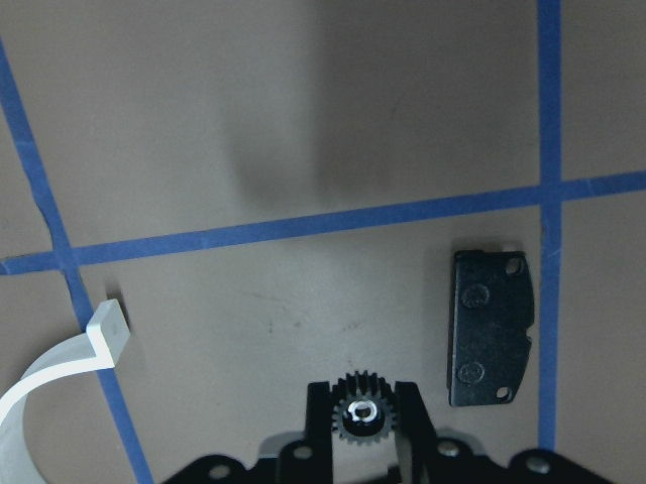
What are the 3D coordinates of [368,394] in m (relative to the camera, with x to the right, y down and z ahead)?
(0.014, 0.049, 0.152)

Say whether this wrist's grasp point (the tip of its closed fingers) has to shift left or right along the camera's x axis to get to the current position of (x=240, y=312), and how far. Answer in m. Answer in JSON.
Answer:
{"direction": "left", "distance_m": 0.057}

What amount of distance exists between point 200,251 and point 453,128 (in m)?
0.14

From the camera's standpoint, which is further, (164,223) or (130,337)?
(130,337)

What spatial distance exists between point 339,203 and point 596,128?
0.404 feet

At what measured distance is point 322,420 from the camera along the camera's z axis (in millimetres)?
131

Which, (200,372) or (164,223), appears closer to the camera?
(164,223)

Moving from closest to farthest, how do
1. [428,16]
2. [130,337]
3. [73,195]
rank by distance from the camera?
[428,16] → [73,195] → [130,337]

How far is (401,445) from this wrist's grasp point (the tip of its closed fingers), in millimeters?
20

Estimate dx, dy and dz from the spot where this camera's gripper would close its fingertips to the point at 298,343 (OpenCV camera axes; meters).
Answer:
(-0.027, -0.003, 0.094)

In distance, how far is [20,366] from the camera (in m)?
0.26

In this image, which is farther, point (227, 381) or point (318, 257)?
point (227, 381)

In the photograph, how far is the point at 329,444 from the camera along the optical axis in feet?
0.39

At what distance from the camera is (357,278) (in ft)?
0.79

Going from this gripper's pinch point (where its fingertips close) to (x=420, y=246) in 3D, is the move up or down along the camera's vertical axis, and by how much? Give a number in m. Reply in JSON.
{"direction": "up", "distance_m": 0.056}

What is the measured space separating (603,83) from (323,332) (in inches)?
7.02

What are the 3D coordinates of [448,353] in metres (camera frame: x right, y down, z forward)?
(0.066, 0.059, 0.252)

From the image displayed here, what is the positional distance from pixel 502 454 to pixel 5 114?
32.0 cm

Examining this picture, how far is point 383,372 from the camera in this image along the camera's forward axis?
10.25 inches

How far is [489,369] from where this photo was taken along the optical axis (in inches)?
9.75

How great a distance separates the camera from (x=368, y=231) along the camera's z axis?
0.761 feet

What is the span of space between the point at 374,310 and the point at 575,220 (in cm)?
10.9

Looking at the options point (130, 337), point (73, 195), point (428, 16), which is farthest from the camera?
point (130, 337)

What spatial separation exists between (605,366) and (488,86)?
169 millimetres

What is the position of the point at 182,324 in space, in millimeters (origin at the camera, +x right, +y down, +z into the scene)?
(-76, 43, 249)

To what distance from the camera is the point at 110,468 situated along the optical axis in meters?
0.28

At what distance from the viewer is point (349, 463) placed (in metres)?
0.28
